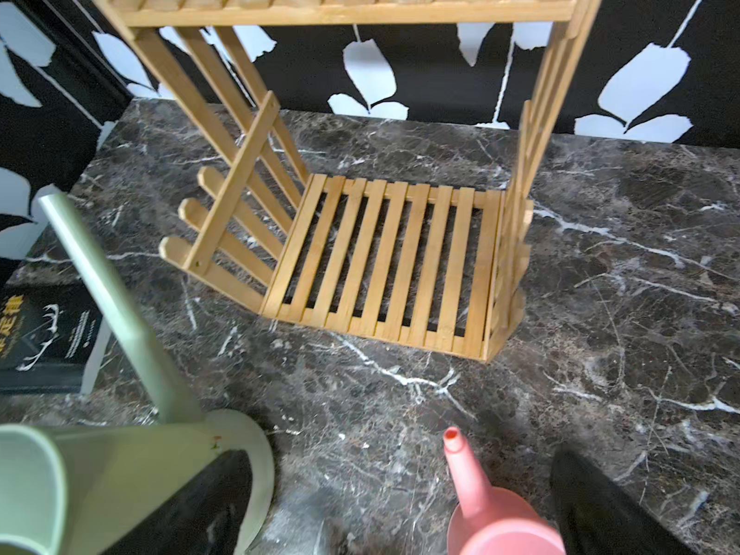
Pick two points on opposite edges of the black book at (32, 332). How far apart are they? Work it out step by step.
True size ≈ 15.5 cm
Edges: (32, 287), (33, 393)
Size in the image = √((33 − 32)² + (393 − 287)²) = 106 px
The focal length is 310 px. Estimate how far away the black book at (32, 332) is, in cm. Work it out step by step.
Depth = focal length × true size ÷ size in the image = 310 × 15.5 ÷ 106 = 45.3 cm
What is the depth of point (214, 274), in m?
0.32
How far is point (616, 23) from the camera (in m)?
0.34
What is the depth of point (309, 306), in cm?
40.2
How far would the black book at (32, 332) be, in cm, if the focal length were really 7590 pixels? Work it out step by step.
Depth = focal length × true size ÷ size in the image = 7590 × 15.5 ÷ 106 = 1109.9 cm
